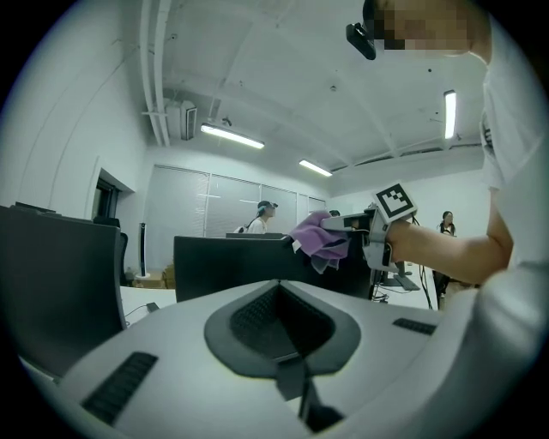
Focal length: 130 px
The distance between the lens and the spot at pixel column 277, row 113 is 2.31 m.
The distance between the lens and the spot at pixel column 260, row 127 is 2.75 m.
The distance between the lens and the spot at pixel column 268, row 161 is 3.35 m.
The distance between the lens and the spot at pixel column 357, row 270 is 0.35 m.
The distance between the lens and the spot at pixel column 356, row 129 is 2.53 m.
